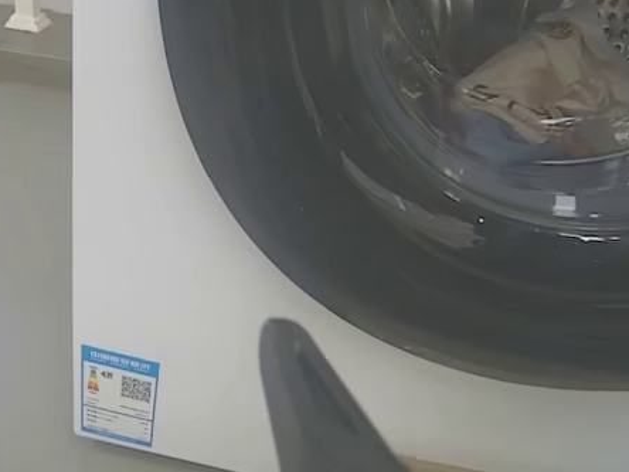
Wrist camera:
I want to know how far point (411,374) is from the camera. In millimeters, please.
525 mm
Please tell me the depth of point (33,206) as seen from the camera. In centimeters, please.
92.5 cm
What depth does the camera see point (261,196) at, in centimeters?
41.8 cm
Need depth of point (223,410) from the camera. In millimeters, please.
560 mm
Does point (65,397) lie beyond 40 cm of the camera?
Yes
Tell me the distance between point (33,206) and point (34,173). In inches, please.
3.9 in
